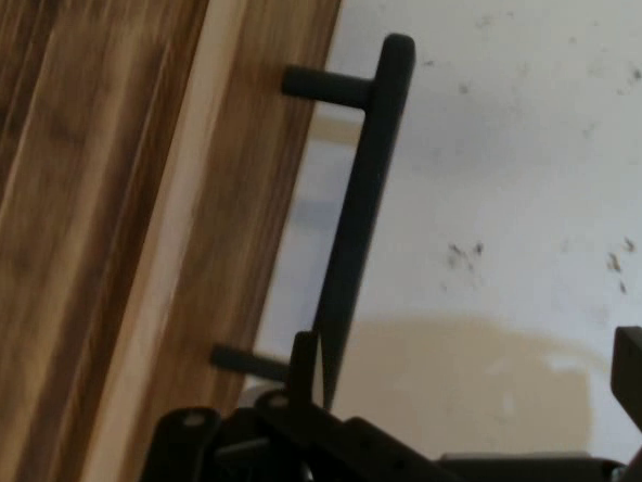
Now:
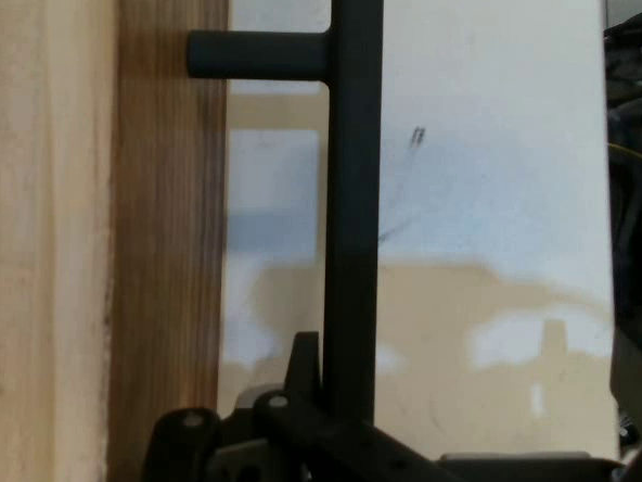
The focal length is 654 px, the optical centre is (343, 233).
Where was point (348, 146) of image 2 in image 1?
moved
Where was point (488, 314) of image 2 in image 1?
out of view
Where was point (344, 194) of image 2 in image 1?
moved
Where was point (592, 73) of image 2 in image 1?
out of view
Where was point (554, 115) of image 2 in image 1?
out of view
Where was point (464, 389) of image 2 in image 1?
out of view
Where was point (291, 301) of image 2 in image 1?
out of view
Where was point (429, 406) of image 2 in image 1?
out of view
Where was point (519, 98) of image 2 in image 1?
out of view
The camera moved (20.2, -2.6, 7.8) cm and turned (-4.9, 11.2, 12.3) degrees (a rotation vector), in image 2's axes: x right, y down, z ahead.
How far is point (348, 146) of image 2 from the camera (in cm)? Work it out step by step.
Match in image 1: it moved, so can't triangulate
Estimated depth ≈ 14.0 cm
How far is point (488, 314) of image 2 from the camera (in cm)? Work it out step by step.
Match in image 1: out of view, so can't triangulate
Estimated depth ≈ 24.8 cm
